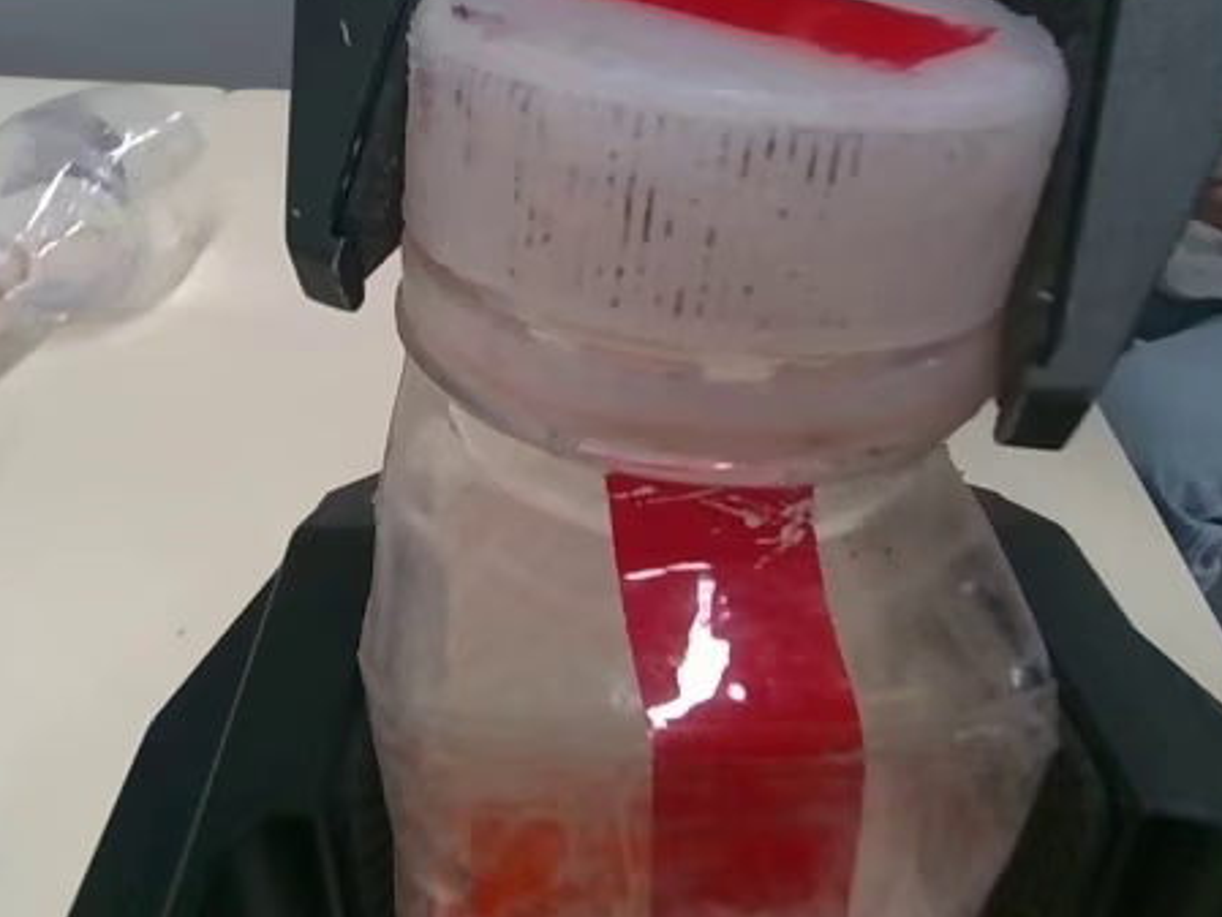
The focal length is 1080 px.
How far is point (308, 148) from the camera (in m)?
0.063
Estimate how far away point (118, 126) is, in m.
0.365
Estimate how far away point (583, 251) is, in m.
0.056
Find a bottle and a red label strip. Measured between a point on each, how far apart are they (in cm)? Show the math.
Bottle: pixel (646, 515), depth ~ 6.1 cm
Red label strip: pixel (741, 678), depth ~ 5.6 cm
Gap in the image plane ~ 0.9 cm
Depth gap = 6.1 - 5.6 = 0.5 cm
Total distance = sqrt(gap in the image plane**2 + depth gap**2) = sqrt(0.9**2 + 0.5**2) = 1.0 cm
